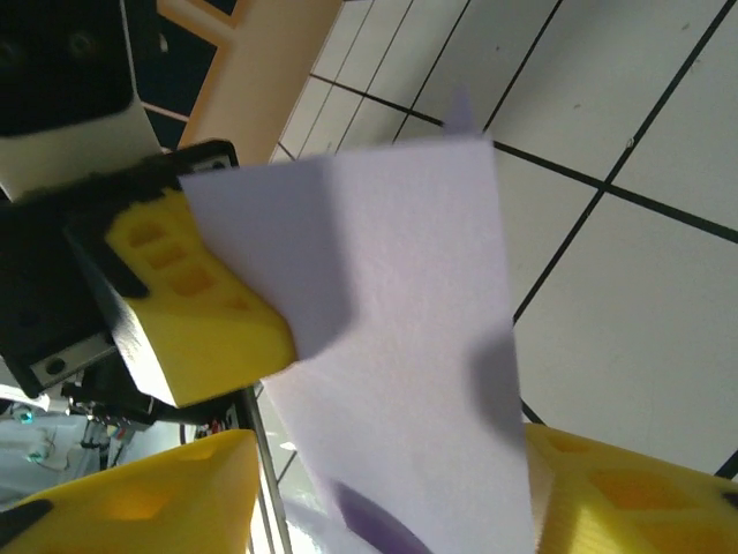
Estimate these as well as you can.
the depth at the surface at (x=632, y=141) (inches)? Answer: about 7.7 in
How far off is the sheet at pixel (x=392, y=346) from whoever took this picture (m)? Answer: about 0.084 m
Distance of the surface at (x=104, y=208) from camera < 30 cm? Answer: yes
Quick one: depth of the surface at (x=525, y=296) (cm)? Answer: about 22.0 cm
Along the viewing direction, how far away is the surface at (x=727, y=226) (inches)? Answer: about 6.2 in
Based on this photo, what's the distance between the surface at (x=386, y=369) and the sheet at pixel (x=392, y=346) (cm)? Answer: about 0.7 cm
